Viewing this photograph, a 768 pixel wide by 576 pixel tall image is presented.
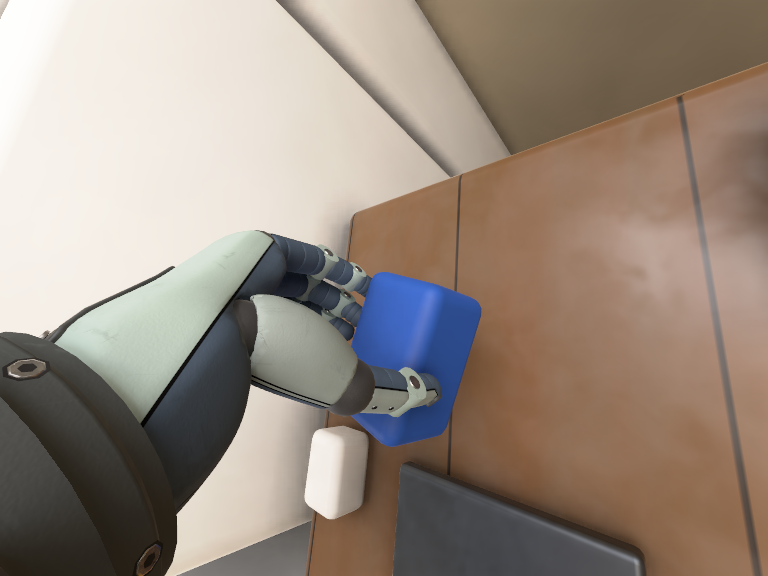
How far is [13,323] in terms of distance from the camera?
173 mm

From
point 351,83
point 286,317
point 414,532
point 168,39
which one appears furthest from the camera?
point 351,83

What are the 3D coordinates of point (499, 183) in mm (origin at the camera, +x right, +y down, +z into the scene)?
(93, -84, 237)

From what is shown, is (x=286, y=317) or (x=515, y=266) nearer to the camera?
(x=286, y=317)

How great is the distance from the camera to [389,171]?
0.457m

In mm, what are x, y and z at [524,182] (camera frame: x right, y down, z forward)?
(106, -80, 223)

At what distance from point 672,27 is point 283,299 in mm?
908

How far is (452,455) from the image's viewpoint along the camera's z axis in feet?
0.693

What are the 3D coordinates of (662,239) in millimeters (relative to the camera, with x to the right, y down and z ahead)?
(154, -27, 163)

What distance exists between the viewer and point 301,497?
302 mm

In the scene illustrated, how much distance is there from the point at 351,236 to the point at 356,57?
291 mm

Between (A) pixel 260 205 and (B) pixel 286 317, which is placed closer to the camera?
(B) pixel 286 317

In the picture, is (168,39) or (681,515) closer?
(681,515)

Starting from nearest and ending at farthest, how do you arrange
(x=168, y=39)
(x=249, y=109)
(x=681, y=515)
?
(x=681, y=515) → (x=168, y=39) → (x=249, y=109)

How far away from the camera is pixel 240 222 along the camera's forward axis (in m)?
0.278

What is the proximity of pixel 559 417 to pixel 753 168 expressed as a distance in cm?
16.0

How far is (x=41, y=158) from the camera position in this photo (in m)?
0.187

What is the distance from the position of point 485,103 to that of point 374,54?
437 mm

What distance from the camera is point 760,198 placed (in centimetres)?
14.2

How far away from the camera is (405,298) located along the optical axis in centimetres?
14.1

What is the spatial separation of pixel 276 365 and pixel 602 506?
7.39 inches

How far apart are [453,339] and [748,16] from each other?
90.8 centimetres

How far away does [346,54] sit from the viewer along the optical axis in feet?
1.397
